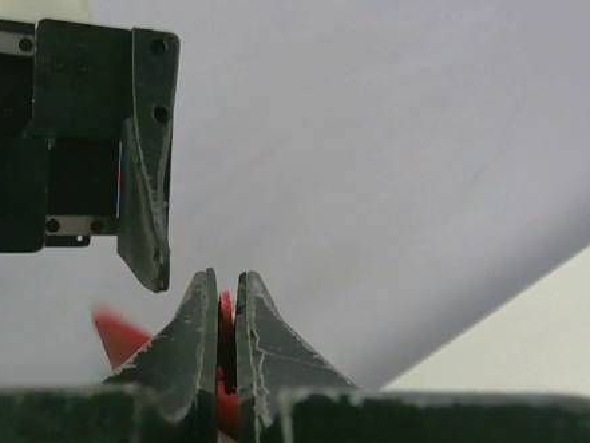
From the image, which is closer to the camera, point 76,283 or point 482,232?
point 76,283

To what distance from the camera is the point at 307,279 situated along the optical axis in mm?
725

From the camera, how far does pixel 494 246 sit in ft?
2.496

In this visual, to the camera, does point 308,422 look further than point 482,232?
No

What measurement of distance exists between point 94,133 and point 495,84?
1.909ft

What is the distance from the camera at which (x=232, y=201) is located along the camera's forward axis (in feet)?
2.246

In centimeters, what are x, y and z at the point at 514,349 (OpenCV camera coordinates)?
(23.8, 14.1, 66.3)

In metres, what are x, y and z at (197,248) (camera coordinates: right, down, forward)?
(-0.119, 0.032, 0.690)

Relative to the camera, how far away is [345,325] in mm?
749

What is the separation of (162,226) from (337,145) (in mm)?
508

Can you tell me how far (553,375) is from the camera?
23.64 inches

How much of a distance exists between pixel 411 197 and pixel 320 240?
0.404 ft

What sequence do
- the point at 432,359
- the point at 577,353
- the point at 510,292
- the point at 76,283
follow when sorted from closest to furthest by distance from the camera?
1. the point at 577,353
2. the point at 76,283
3. the point at 432,359
4. the point at 510,292

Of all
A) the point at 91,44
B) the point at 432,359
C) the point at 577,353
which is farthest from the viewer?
the point at 432,359

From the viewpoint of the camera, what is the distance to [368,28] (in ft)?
2.194

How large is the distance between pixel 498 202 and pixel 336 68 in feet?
0.873

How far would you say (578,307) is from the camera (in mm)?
663

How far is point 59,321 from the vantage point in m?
0.677

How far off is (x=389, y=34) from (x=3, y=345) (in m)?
0.590

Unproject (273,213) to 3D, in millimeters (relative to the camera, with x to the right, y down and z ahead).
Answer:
(-28, -10, 698)

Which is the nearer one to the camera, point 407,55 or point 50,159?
point 50,159

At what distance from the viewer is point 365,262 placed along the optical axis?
28.91 inches

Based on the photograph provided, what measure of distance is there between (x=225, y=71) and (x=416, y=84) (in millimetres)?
225
